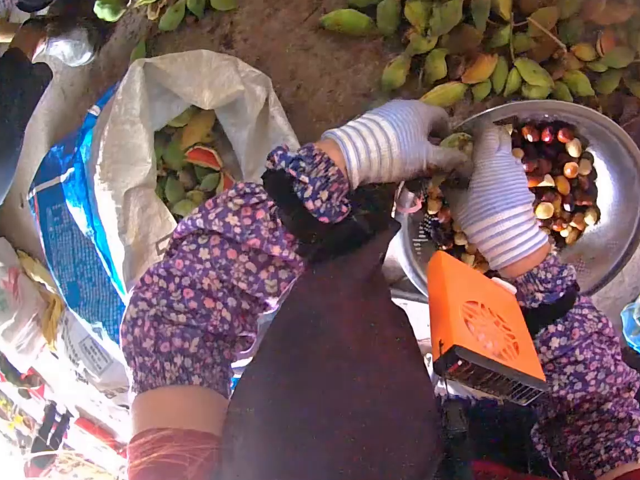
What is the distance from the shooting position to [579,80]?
1.041 ft

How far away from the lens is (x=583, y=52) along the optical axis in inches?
11.38

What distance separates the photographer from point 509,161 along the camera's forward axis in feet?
0.821

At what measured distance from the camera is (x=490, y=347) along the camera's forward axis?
18.4 centimetres

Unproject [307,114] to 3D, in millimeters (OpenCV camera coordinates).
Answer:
(-23, -171, 452)

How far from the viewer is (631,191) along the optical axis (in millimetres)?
306

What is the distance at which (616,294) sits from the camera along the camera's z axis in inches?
20.67

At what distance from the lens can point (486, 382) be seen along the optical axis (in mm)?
178

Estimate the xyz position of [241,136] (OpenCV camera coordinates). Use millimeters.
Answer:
(-104, -127, 413)

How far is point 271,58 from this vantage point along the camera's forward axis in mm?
414

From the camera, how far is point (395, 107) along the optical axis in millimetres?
282

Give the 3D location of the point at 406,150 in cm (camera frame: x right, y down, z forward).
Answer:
(6.7, -7.1, 25.8)

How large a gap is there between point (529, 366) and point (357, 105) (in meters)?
0.369
